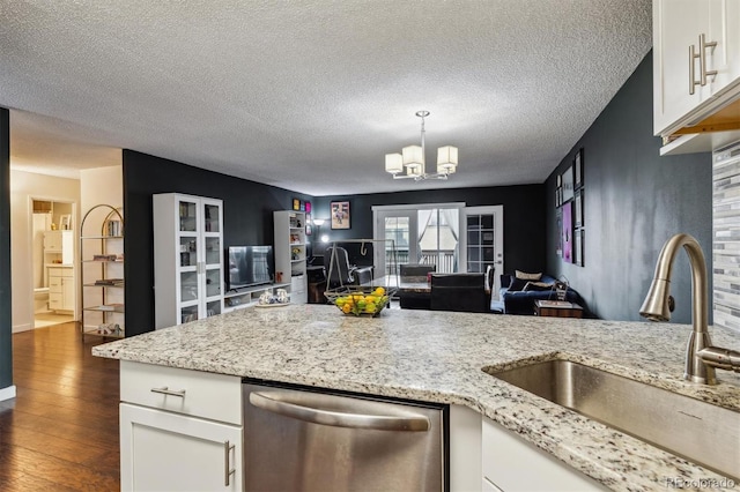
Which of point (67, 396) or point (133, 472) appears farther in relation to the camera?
point (67, 396)

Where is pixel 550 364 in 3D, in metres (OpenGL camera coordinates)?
(0.59, -0.39, -1.22)

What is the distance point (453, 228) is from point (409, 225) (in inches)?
37.2

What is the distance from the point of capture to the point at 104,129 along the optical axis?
3668 mm

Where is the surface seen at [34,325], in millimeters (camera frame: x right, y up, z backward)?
(-5275, -1244, -5879)

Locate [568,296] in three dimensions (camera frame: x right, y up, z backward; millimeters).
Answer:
(2077, -527, -3920)

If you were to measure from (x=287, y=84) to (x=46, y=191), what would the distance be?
5.78m

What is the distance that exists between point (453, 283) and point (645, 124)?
229 cm

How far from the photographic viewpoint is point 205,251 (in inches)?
196

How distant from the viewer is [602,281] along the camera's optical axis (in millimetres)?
3318

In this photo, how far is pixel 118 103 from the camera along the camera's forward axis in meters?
2.99

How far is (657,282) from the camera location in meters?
0.86

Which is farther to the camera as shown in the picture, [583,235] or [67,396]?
[583,235]

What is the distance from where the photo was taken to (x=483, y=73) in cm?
252

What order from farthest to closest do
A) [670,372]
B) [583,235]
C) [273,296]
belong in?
1. [583,235]
2. [273,296]
3. [670,372]

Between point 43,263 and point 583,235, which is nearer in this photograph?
point 583,235

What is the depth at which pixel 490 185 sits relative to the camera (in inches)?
299

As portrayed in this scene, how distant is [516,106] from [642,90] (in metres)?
0.94

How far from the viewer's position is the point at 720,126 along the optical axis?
1.13 metres

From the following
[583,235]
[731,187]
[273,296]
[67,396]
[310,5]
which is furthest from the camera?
[583,235]

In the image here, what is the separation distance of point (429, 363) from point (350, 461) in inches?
13.8

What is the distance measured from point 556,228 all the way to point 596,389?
5242mm

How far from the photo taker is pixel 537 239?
746cm
